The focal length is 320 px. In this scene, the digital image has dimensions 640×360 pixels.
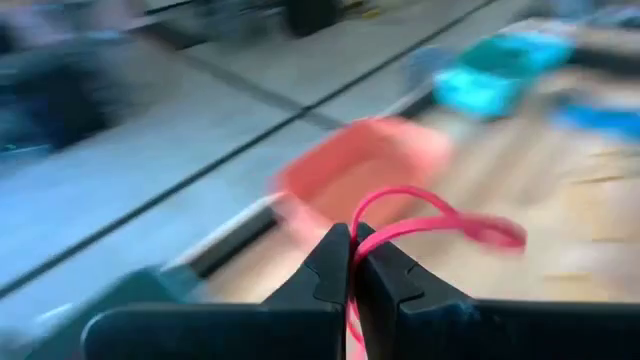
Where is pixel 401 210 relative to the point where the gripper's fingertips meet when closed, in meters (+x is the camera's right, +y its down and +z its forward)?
(0.064, 0.007, 0.192)

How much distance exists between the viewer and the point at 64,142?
221.1cm

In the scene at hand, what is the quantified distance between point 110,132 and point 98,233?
1055 millimetres

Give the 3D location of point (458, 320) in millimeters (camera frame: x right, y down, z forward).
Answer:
(17, 17, 40)

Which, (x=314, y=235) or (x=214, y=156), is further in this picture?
(x=214, y=156)

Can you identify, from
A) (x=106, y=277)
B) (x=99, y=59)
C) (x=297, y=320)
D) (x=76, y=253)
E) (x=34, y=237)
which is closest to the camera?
(x=297, y=320)

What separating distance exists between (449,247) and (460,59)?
0.305 m

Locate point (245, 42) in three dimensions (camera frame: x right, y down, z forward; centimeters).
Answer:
(-81.3, -148.9, 342.4)

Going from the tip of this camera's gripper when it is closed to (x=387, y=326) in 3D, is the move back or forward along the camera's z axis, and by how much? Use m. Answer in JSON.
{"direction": "back", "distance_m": 0.043}

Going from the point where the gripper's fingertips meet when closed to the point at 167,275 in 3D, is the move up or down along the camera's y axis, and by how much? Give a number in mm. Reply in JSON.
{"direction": "down", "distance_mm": 50}

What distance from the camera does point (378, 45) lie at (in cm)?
294.0

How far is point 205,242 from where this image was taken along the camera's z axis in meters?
0.315

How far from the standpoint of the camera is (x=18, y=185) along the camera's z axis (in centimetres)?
194.8

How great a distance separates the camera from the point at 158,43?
3.717 meters

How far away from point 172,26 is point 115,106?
220.1 centimetres

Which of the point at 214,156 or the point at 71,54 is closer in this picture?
the point at 214,156

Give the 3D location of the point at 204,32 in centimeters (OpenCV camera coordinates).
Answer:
(-138.2, -176.8, 378.4)

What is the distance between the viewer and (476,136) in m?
0.416

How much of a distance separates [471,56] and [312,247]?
38.6 cm

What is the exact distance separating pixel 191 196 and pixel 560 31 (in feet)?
5.298

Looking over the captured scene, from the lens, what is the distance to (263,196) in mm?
1631

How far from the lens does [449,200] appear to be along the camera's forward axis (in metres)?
0.341

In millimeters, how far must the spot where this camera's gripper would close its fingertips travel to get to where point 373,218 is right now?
224

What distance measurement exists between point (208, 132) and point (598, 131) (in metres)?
2.099

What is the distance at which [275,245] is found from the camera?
323 mm

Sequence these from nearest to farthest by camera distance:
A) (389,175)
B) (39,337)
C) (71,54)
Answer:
(39,337)
(389,175)
(71,54)

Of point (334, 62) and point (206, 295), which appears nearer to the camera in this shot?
point (206, 295)
